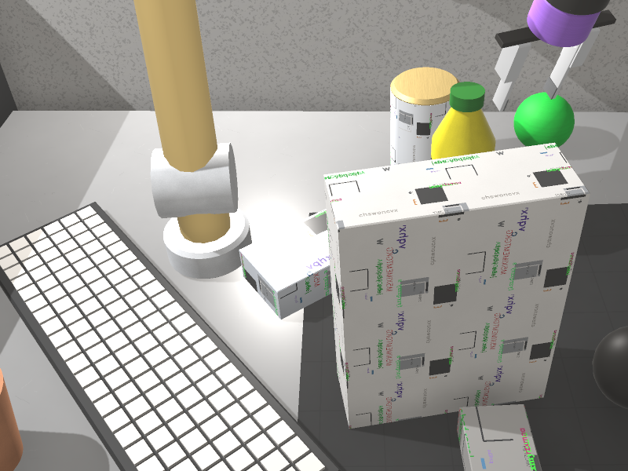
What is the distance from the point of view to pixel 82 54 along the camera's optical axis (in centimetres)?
96.2

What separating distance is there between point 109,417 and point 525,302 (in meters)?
0.34

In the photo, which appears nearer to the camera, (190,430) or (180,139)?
(190,430)

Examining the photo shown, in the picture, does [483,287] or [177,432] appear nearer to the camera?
[483,287]

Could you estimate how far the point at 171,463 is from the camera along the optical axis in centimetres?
57.4

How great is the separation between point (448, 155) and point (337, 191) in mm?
215

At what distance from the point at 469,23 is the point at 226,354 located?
0.49 meters

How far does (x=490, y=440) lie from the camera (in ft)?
1.82

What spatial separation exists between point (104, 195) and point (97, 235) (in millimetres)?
93

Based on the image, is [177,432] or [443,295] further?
[177,432]

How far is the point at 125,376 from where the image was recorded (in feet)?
2.10

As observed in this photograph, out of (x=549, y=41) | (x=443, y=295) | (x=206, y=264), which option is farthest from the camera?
(x=206, y=264)

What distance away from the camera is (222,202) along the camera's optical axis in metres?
0.69

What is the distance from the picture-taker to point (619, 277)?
0.71 m

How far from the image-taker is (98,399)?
625 millimetres

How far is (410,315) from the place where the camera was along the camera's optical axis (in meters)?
0.53

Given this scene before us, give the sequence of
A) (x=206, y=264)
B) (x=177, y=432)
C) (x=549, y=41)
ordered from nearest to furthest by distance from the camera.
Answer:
(x=177, y=432) → (x=549, y=41) → (x=206, y=264)

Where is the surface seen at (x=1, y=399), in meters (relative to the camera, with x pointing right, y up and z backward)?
(-0.231, -0.122, -0.556)

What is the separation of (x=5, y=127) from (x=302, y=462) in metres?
0.66

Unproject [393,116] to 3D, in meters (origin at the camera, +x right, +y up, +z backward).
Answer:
(0.085, 0.127, -0.805)

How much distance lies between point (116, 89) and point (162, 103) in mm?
369

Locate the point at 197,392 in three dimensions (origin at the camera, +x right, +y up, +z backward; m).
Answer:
(-0.097, -0.130, -0.623)

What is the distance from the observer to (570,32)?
64.6 centimetres
